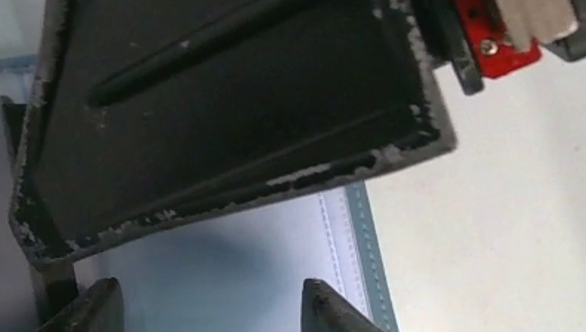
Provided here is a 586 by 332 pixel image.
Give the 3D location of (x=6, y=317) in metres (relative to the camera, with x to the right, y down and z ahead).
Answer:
(-0.061, 0.032, 0.127)

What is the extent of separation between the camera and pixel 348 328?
4.34 inches

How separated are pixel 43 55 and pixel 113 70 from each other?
0.042ft

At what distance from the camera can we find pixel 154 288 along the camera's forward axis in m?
0.15

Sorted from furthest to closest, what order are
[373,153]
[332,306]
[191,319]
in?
1. [191,319]
2. [332,306]
3. [373,153]

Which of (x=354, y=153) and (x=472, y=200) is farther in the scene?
(x=472, y=200)

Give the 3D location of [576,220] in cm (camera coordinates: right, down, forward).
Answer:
(9.5, 1.9, 22.8)

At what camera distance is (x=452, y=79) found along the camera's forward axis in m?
0.20

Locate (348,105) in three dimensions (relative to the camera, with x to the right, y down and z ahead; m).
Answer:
(0.007, -0.008, 0.084)

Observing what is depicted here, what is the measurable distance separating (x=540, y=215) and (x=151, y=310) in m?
0.14

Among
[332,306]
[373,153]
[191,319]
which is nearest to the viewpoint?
[373,153]

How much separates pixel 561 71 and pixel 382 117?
0.17 meters

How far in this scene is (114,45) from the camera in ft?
0.32

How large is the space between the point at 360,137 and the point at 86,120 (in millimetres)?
46

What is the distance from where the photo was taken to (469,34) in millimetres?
88

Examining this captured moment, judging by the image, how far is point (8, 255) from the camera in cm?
12.9

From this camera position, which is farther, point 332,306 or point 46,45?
point 332,306

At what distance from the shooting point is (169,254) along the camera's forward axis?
15.0 cm

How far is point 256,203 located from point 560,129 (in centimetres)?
16.4

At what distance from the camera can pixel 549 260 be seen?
22.1 cm

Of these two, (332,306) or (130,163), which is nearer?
(130,163)

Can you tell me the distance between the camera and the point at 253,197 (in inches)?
3.61

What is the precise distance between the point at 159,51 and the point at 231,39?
12 mm
